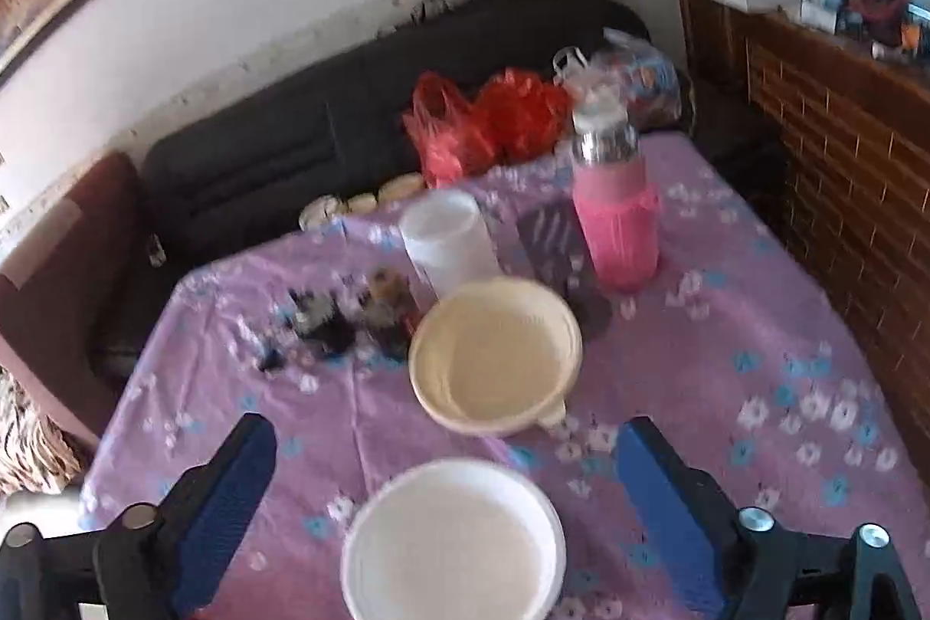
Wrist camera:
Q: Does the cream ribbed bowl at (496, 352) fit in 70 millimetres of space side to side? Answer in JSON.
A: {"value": false}
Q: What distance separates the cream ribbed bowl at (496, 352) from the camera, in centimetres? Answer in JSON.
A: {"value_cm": 43.7}
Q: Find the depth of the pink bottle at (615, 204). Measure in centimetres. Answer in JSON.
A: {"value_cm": 39.1}
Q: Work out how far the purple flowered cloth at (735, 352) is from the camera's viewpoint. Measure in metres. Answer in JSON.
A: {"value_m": 0.355}
